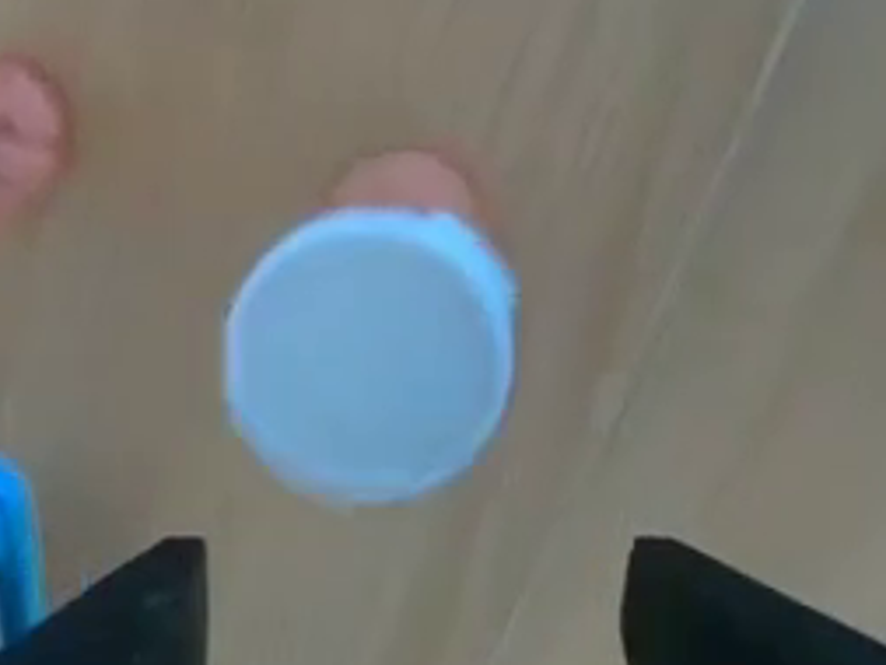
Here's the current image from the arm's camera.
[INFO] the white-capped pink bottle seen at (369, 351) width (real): 3.0 cm
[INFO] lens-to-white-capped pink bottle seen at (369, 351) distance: 10.5 cm
